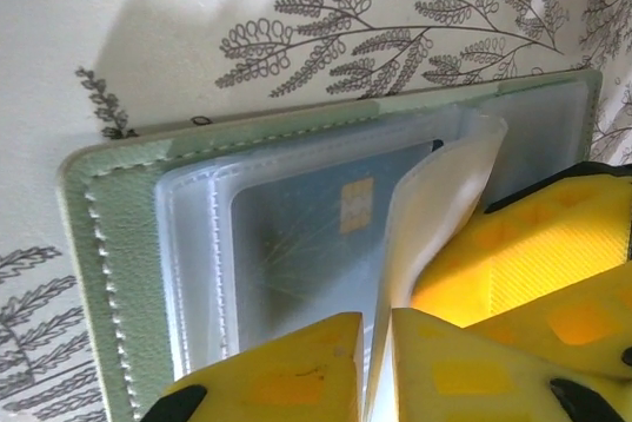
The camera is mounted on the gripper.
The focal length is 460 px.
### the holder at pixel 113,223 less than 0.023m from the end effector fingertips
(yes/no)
No.

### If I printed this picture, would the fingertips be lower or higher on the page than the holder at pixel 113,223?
Lower.

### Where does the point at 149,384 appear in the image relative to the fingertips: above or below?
Below.

